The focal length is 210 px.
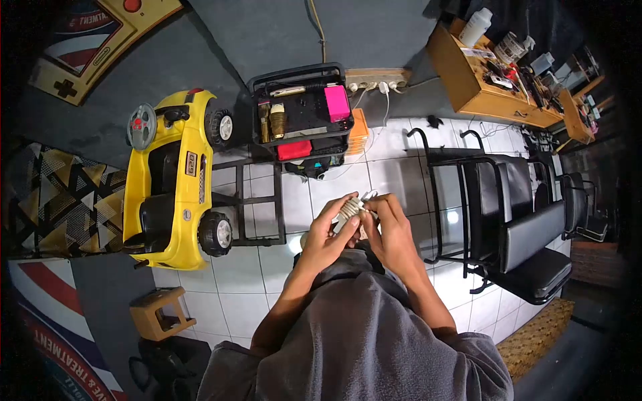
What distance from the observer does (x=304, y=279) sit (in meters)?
0.31

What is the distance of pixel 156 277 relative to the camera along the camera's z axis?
4.468ft

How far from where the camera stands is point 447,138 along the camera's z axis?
126.3cm

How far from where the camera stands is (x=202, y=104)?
582mm

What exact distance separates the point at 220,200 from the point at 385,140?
1.20m

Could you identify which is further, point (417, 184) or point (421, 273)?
point (417, 184)

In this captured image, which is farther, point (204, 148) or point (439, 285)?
point (439, 285)

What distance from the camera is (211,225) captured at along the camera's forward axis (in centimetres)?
58.7

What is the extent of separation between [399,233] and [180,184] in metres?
0.58

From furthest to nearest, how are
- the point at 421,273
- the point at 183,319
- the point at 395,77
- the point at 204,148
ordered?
the point at 183,319
the point at 395,77
the point at 204,148
the point at 421,273

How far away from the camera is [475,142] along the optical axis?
1103mm

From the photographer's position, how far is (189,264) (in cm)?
52.6

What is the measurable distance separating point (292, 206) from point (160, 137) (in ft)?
2.90

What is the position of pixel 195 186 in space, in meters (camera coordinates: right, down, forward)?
(-0.385, -0.061, 0.564)

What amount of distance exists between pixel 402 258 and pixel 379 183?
1.08 m

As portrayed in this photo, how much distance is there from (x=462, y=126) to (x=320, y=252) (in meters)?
1.67

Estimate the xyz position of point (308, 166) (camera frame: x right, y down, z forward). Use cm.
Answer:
(-5.1, -23.2, 121.1)

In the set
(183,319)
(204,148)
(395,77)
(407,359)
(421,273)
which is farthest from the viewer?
(183,319)

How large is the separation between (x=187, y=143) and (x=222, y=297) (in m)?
1.29

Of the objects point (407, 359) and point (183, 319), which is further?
point (183, 319)

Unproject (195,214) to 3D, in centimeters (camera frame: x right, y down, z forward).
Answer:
(-37.4, 2.8, 55.3)

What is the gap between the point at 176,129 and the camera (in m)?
0.56

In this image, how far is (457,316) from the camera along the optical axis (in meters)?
1.17
